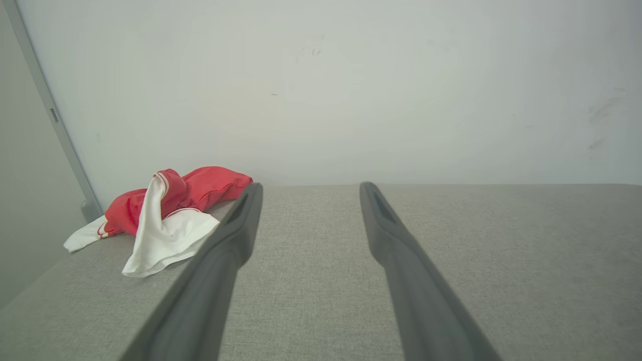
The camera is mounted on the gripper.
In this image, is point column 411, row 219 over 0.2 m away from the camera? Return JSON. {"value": true}
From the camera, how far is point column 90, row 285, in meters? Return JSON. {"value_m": 0.287}
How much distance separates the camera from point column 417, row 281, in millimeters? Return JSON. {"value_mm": 64}
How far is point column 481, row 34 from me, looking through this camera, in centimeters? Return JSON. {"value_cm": 54.1}
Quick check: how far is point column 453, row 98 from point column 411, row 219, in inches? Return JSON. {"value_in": 15.4}
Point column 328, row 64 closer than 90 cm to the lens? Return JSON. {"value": true}
